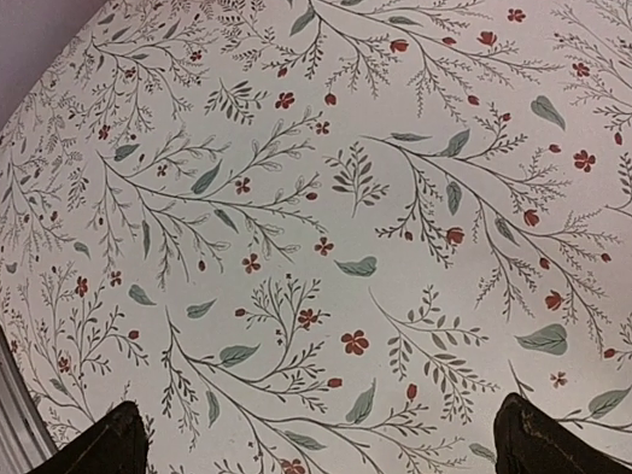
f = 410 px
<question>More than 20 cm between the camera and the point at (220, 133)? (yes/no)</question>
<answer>yes</answer>
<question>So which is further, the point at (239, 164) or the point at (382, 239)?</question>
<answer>the point at (239, 164)</answer>
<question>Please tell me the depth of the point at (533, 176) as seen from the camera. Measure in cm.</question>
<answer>roughly 24.9 cm</answer>
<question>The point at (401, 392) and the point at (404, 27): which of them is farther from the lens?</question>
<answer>the point at (404, 27)</answer>
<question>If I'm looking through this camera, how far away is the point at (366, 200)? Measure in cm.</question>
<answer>roughly 28.0 cm</answer>
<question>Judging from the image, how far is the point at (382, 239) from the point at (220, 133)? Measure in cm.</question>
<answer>roughly 16.7 cm</answer>
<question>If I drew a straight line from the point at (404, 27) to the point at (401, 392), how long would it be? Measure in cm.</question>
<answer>roughly 28.3 cm</answer>
